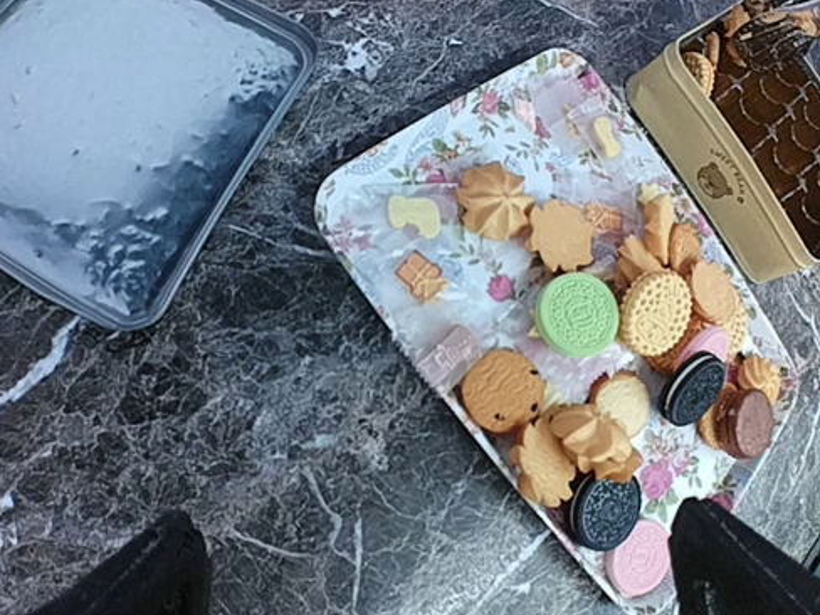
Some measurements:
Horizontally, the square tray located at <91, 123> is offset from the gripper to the left.
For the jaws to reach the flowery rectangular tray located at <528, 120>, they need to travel 5.5 cm to the right, 1.5 cm up and 27.4 cm forward.
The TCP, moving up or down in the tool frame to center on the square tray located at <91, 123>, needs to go 3.9 cm up.
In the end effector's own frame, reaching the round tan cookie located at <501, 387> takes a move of 3.1 cm to the right, 8.6 cm down and 15.4 cm forward.
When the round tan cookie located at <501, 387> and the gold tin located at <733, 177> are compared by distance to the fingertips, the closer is the round tan cookie.
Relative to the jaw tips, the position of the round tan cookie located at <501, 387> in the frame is higher.
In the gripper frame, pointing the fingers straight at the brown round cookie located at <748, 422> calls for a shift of 18.9 cm to the right and 13.6 cm down.
